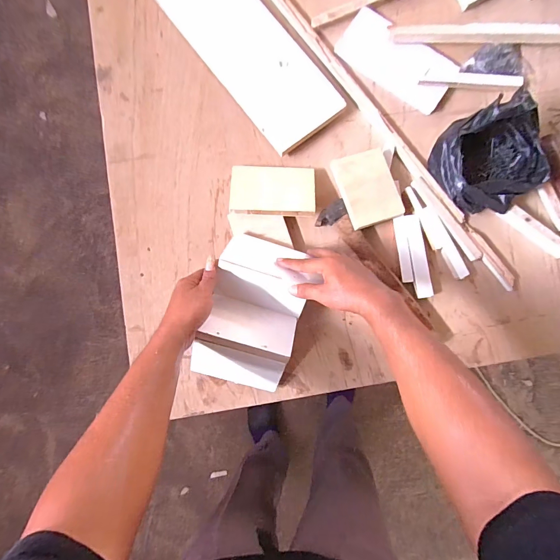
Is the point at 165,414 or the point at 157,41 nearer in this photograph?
the point at 165,414

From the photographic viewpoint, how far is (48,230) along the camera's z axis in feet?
4.23

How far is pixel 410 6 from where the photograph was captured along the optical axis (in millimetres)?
665

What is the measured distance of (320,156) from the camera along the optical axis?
2.085 feet

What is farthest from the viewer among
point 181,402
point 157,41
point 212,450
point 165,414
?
point 212,450

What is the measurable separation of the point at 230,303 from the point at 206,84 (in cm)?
41.4

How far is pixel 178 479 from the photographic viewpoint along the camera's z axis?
120.7cm

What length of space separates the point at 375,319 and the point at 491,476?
0.19 meters

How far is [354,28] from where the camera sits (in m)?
0.64

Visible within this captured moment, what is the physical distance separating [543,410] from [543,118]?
1.09 m

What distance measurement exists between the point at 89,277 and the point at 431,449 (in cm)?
130.5

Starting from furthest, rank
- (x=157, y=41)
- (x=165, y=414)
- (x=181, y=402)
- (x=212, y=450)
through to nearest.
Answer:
(x=212, y=450) > (x=157, y=41) > (x=181, y=402) > (x=165, y=414)

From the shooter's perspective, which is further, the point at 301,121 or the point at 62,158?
the point at 62,158

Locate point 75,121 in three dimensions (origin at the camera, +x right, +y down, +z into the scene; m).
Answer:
(-0.778, -0.603, 1.336)

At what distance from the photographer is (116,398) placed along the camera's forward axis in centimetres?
38.2

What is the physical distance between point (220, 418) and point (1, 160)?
4.069ft

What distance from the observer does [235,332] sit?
20.68 inches

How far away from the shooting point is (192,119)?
0.64 m

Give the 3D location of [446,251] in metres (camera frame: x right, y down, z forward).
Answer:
(0.295, -0.050, 0.606)

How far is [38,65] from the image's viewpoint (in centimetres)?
130.4

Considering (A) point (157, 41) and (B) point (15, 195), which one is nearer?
(A) point (157, 41)

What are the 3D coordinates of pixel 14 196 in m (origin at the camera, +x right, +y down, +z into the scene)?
(-0.961, -0.300, 1.269)

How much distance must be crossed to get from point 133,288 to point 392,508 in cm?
124.5
